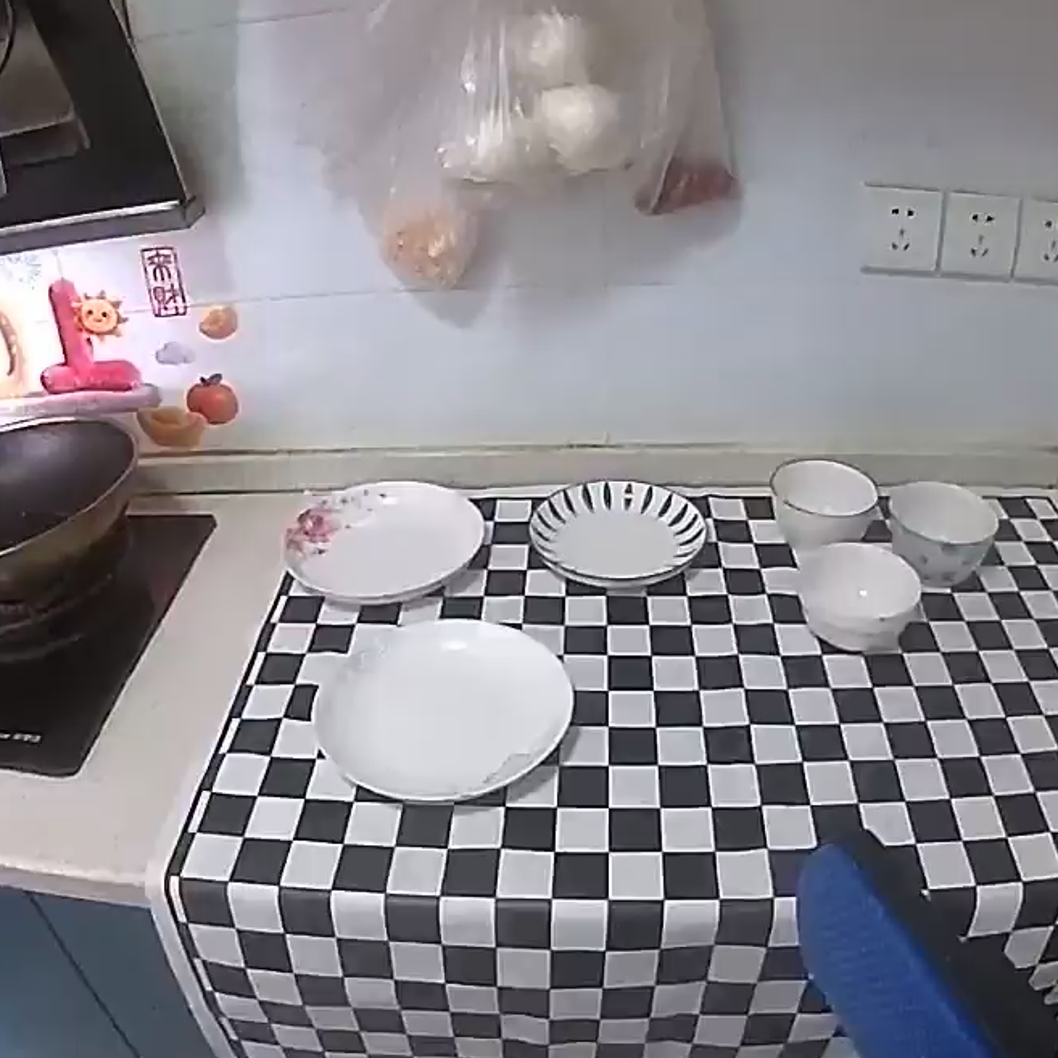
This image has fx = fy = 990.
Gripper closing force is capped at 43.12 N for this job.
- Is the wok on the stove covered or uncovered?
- Uncovered
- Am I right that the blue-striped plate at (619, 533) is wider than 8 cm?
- Yes.
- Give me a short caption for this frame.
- Kitchen counter with crockery on checkered cloth
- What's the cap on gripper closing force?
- 43.12 N
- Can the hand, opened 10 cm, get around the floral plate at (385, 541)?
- No.
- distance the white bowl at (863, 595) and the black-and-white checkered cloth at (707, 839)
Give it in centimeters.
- Roughly 31.7 cm.
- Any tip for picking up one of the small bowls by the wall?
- Grip it gently by the rim and avoid knocking the bowls right next to it.
